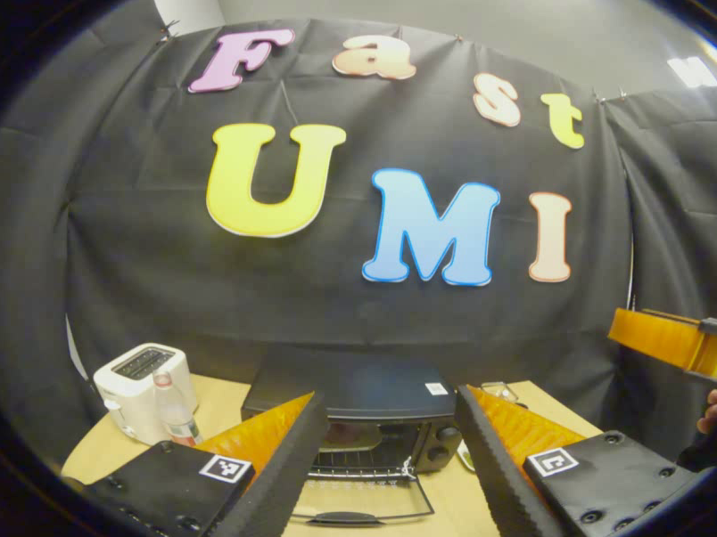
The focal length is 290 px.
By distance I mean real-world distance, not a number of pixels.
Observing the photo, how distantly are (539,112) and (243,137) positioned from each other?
973 millimetres

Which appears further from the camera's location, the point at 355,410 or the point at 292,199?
the point at 292,199

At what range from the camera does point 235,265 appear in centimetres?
65.5

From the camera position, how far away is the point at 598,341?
0.624 m

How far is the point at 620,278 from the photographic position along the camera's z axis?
58.4 cm

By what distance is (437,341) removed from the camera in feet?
2.381

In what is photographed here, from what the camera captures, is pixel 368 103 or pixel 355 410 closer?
pixel 355 410

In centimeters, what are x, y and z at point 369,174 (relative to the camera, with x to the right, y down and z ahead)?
(2.5, -26.9, 68.7)

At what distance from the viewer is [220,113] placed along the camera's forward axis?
63.2cm

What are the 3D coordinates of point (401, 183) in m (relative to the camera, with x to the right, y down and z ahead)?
(0.107, -0.246, 0.687)

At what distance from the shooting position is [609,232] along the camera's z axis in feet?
2.187

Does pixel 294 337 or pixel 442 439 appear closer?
pixel 442 439

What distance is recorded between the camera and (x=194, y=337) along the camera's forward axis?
660 millimetres

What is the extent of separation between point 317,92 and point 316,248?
1.680 feet

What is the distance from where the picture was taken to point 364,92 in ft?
2.190

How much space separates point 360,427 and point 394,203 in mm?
576

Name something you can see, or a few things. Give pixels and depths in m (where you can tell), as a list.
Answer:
- black electric oven [355,386]: 0.440 m
- white toaster [141,386]
- small bottle [175,412]: 0.337 m

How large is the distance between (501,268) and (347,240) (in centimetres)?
43.8
